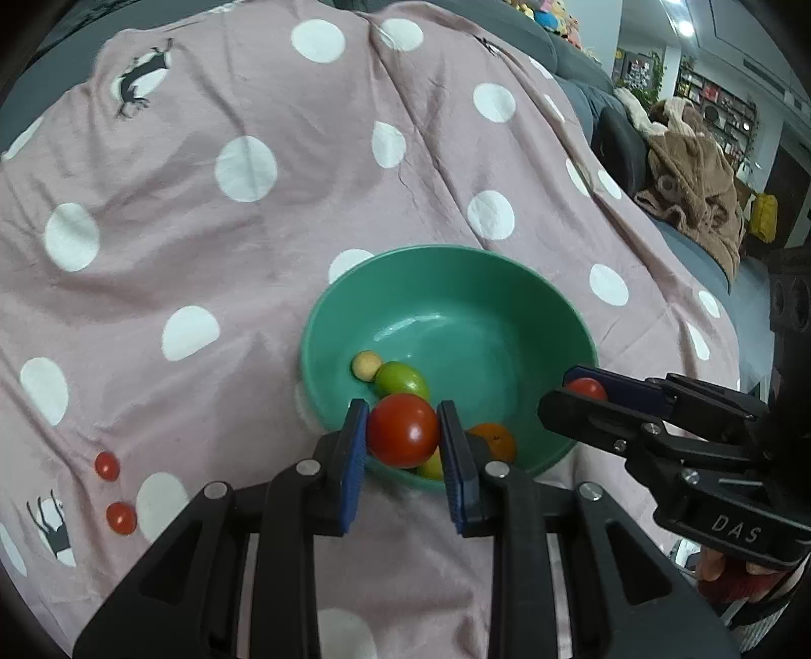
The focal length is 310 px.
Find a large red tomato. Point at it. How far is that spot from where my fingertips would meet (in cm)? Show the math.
Where the fingertips would meet: at (405, 412), depth ≈ 13.1 cm
Large red tomato: at (404, 426), depth ≈ 10.4 cm
Ahead = object depth - fingertip depth = 10.4 - 13.1 = -2.7 cm
Right of the fingertips ≈ 0.0 cm
Down from the fingertips ≈ -0.2 cm
Distance = √(ahead² + right² + down²) = √((-2.7)² + 0.0² + (-0.2)²) = 2.7 cm
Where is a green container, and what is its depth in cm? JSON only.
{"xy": [491, 337], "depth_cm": 29.5}
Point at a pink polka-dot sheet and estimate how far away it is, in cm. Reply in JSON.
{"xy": [243, 152], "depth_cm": 24.2}
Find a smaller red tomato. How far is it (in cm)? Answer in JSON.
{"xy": [592, 385], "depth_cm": 12.2}
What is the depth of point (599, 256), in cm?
38.4
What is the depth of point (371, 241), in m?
0.380
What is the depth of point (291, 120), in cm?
25.8
